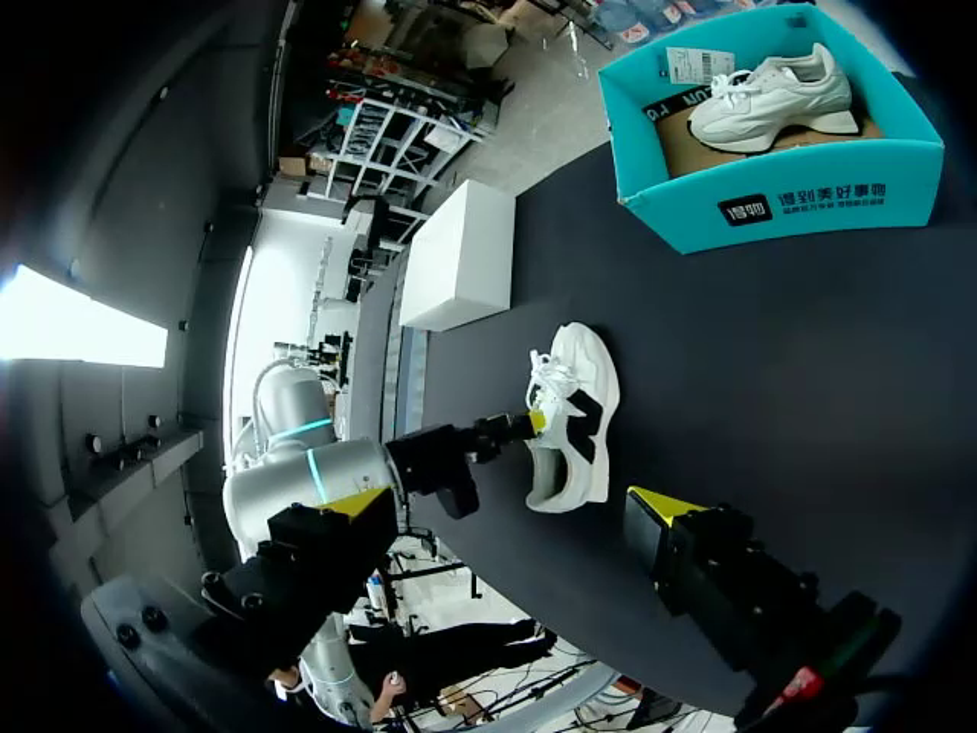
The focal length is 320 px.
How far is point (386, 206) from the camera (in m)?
3.215
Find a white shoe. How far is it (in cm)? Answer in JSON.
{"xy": [574, 393], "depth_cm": 45.7}
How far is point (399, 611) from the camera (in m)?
3.852
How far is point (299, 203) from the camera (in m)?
3.638
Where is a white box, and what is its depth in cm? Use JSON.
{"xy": [460, 266], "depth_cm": 62.7}
